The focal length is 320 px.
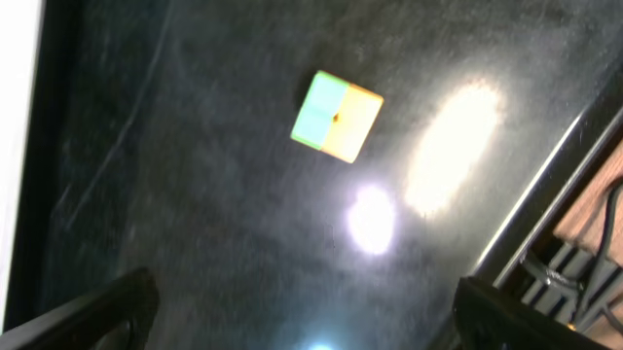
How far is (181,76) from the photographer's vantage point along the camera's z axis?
28.9 cm

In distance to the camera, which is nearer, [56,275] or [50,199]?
[50,199]

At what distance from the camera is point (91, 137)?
0.32 metres

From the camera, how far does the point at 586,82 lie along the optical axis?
24.6cm

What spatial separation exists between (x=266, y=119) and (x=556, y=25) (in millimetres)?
239

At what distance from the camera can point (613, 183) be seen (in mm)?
259

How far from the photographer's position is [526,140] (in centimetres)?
26.4

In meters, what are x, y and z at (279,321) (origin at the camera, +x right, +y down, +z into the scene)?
(-0.033, 0.156, 0.347)

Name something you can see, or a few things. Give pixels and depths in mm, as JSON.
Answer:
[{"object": "cube", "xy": [337, 116], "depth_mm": 240}]

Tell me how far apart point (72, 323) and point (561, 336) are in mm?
102

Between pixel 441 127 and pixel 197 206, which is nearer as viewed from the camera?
pixel 441 127

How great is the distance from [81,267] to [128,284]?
14.31 inches

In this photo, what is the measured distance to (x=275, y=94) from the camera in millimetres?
282

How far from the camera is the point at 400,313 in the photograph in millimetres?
323

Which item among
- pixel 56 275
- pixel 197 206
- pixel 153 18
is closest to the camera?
pixel 153 18

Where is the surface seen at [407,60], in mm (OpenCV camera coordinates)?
(80, -96, 260)

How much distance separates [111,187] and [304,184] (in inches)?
8.02

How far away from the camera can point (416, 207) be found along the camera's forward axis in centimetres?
29.2
